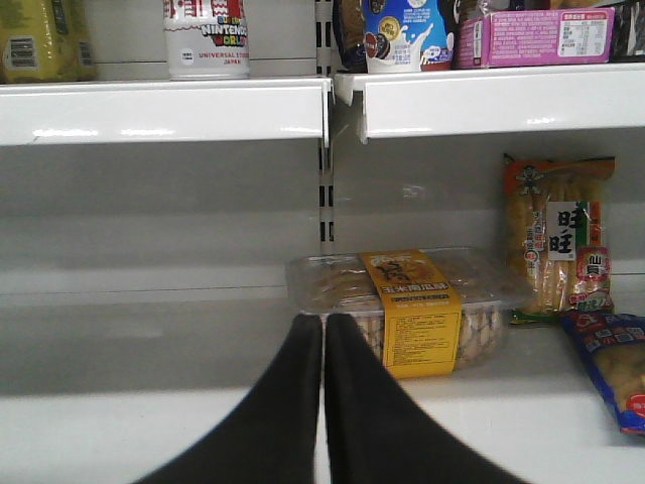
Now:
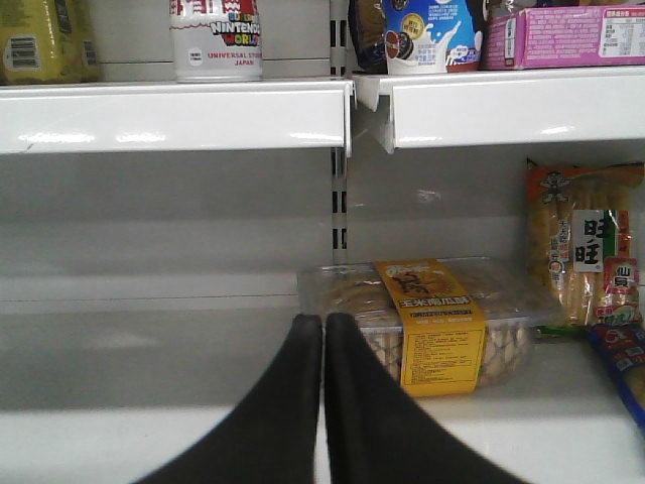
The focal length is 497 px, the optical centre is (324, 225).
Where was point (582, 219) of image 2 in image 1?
[555, 210]
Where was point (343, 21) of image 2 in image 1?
[328, 23]
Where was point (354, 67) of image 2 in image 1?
[338, 66]
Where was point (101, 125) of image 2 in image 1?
[102, 119]
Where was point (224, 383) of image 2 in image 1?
[216, 368]
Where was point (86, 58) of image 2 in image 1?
[81, 58]
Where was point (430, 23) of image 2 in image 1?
[405, 25]
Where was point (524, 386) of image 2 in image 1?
[500, 367]
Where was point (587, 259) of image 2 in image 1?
[560, 248]
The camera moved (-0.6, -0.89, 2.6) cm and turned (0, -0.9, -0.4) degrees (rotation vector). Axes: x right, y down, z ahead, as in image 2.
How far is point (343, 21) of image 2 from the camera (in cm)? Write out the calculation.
Same point in image 1: (328, 23)
Lens distortion: small
Without the rotation = (328, 23) rotated by (0, 0.9, 0.4) degrees = (337, 23)
Parallax in x = 337 - 343 = -6 px, too small to triangulate
Estimated depth ≈ 55.7 cm
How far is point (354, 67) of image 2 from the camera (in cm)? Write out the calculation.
Same point in image 1: (338, 66)
Lens distortion: small
Without the rotation = (338, 66) rotated by (0, 0.9, 0.4) degrees = (347, 66)
Parallax in x = 347 - 354 = -7 px, too small to triangulate
Estimated depth ≈ 55.5 cm
